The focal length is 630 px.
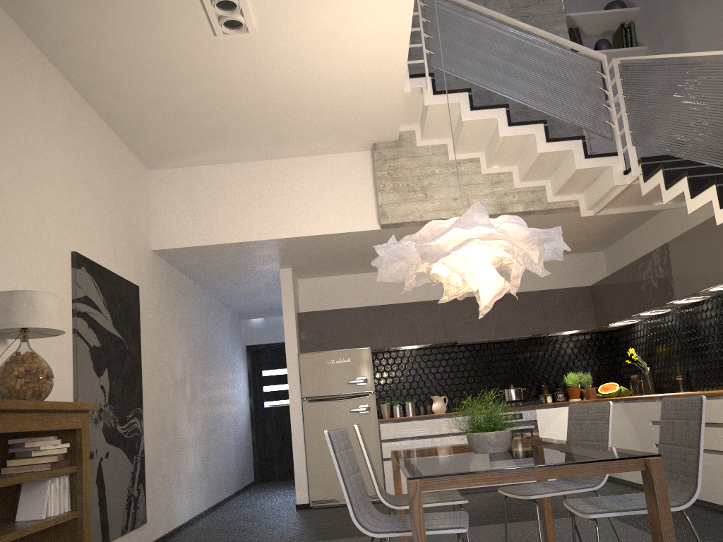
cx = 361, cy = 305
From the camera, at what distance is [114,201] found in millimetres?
5246

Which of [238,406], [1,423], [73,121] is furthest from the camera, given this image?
[238,406]

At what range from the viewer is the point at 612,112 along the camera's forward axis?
5.15 metres

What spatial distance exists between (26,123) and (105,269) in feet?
4.21

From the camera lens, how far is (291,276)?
24.0 ft

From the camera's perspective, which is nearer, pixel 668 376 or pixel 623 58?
pixel 623 58

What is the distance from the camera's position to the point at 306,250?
6613 millimetres

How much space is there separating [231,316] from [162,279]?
3.36 meters

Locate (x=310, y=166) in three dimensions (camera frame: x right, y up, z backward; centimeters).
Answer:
(-51, 139, -622)

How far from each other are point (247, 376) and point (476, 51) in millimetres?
6855

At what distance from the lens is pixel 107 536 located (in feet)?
14.6

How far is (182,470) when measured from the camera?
6.43 metres

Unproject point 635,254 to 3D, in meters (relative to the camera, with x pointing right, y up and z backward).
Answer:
(3.10, 0.58, -7.07)

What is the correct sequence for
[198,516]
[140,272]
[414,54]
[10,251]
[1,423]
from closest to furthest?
[1,423] → [10,251] → [140,272] → [414,54] → [198,516]

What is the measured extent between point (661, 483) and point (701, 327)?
3.97 m

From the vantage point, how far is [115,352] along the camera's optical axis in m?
4.88

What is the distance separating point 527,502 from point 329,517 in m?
1.92

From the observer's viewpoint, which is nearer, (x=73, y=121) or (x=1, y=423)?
(x=1, y=423)

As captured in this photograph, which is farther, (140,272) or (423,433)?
(423,433)

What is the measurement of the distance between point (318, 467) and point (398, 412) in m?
1.21

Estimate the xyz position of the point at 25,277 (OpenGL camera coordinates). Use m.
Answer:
(-2.00, 0.16, -3.71)

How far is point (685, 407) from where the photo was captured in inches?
114

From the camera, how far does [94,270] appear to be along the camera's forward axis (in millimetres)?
4631
